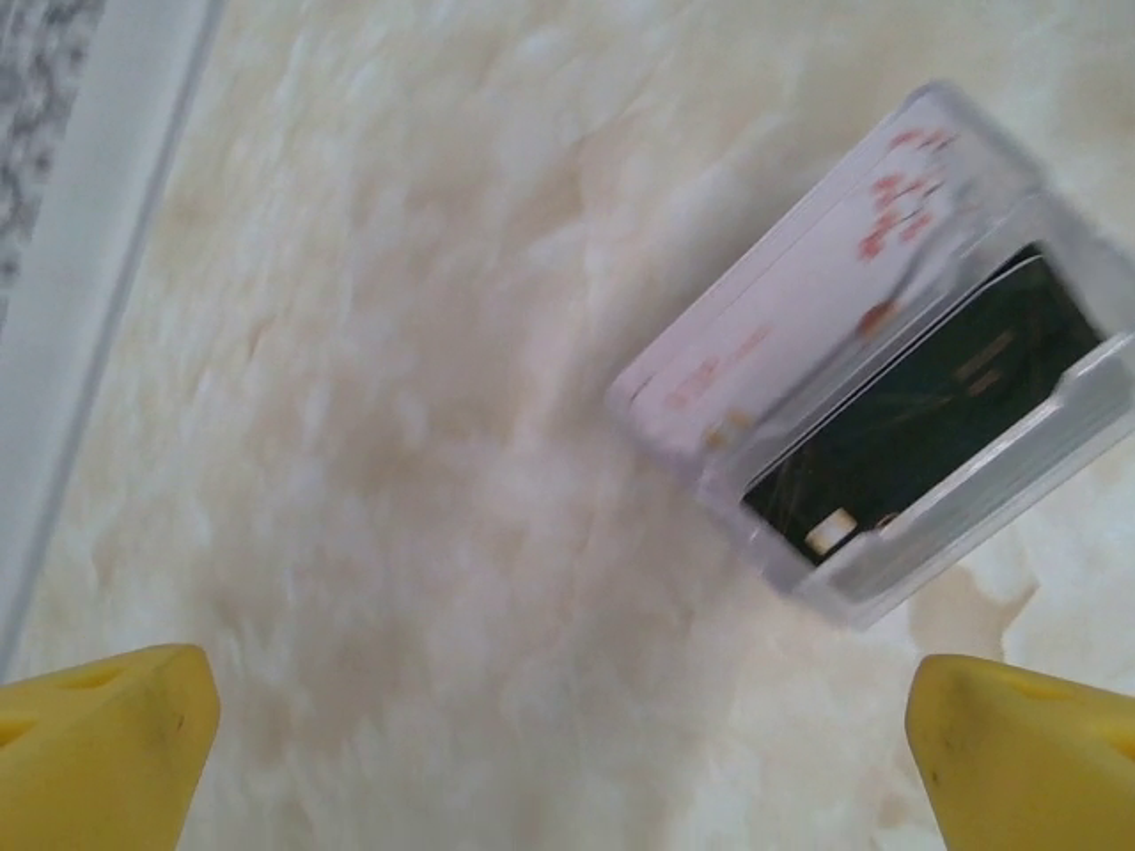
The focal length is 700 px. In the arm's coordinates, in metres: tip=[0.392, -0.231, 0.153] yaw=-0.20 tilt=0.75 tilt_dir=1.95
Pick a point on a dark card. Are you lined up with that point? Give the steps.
Dark card: pixel (923, 417)
Going straight down, the gripper lands at: (764, 605)
Gap right in the image ≈ 0.046 m
Gap up in the image ≈ 0.048 m
Image right, in the arm's axes = (cos(yaw), sin(yaw)) = (cos(-0.20), sin(-0.20)) = (0.980, -0.199)
Image up, in the arm's axes = (-sin(yaw), cos(yaw)) = (0.199, 0.980)
Move = gap right × image right + gap up × image up = 0.046 × (0.980, -0.199) + 0.048 × (0.199, 0.980) = (0.055, 0.038) m
Target = tip + move = (0.392, -0.231) + (0.055, 0.038) = (0.447, -0.193) m
Distance to move = √(0.055² + 0.038²) = 0.067 m
Lined up (within 0.02 m)? 0.067 ≥ 0.02, so no
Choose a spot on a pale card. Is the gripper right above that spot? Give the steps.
Pale card: pixel (781, 302)
Going straight down, the gripper lands at: (764, 605)
Gap right in the image ≈ 0.019 m
Gap up in the image ≈ 0.074 m
Image right, in the arm's axes = (cos(yaw), sin(yaw)) = (cos(-0.20), sin(-0.20)) = (0.980, -0.199)
Image up, in the arm's axes = (-sin(yaw), cos(yaw)) = (0.199, 0.980)
Move = gap right × image right + gap up × image up = 0.019 × (0.980, -0.199) + 0.074 × (0.199, 0.980) = (0.033, 0.069) m
Target = tip + move = (0.392, -0.231) + (0.033, 0.069) = (0.425, -0.162) m
Distance to move = √(0.033² + 0.069²) = 0.076 m
Lined up (within 0.02 m)? 0.076 ≥ 0.02, so no
